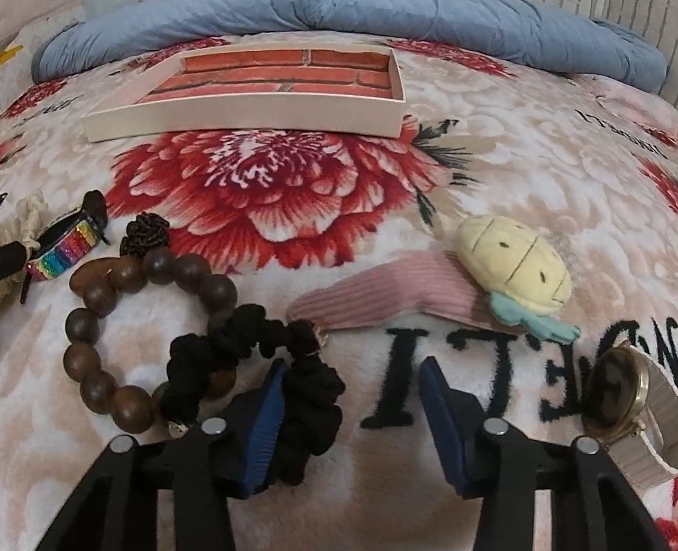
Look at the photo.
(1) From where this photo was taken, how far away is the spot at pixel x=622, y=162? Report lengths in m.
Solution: approximately 0.287 m
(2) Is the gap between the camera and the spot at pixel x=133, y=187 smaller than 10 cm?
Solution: no
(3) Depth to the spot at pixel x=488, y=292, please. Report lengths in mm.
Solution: approximately 124 mm
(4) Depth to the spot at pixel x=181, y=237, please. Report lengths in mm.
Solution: approximately 168 mm
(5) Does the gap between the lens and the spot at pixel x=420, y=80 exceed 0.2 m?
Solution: yes
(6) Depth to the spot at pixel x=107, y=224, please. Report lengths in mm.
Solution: approximately 177 mm
